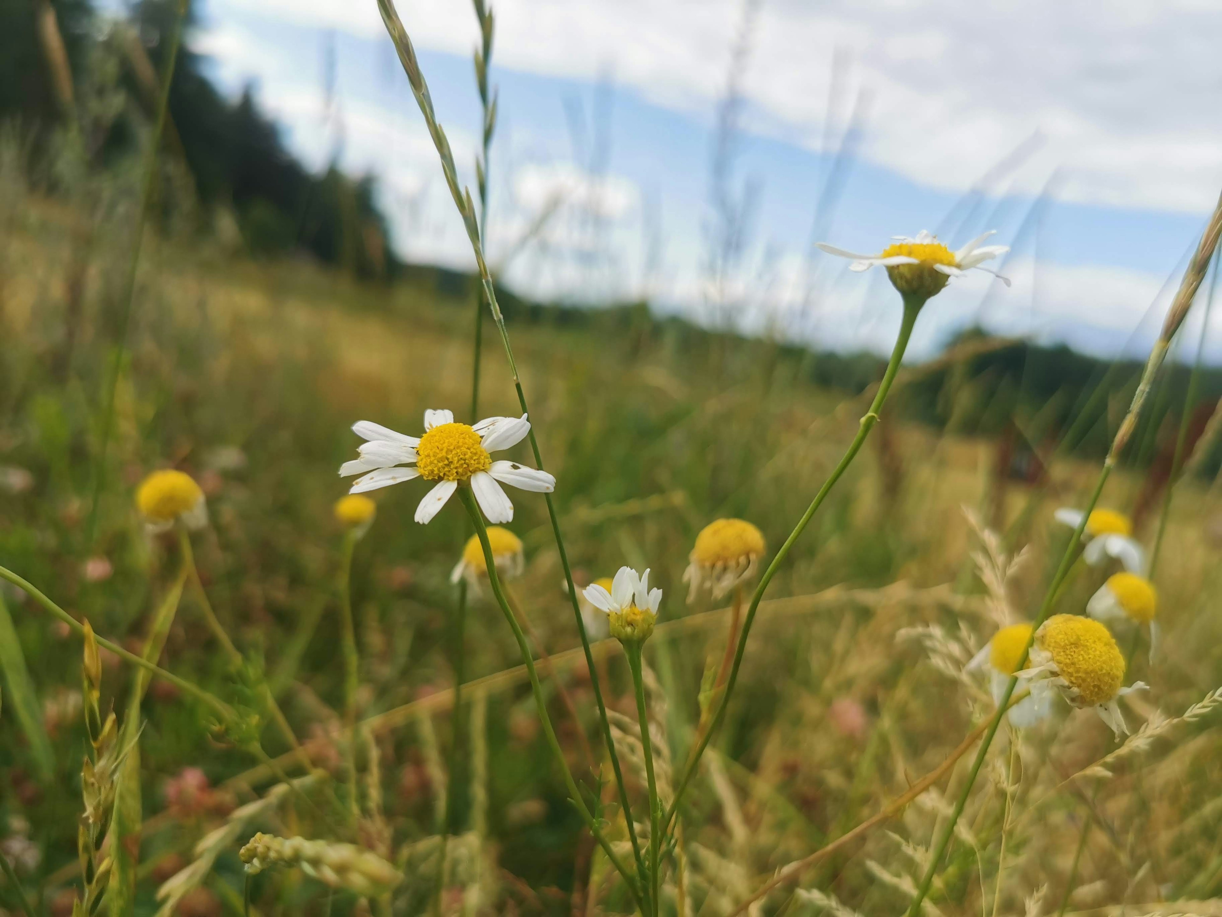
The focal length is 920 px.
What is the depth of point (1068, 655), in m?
0.10
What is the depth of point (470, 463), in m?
0.10
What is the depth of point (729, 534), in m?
0.12
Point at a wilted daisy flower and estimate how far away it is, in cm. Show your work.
Pixel: (447, 462)
Edge pixels: (345, 462), (555, 479)
Size in pixels = √((555 − 345)² + (479 − 462)²) = 211 px
True size ≈ 2.2 cm
Depth = focal length × true size / size in pixels = 920 × 2.2 / 211 = 9.6 cm
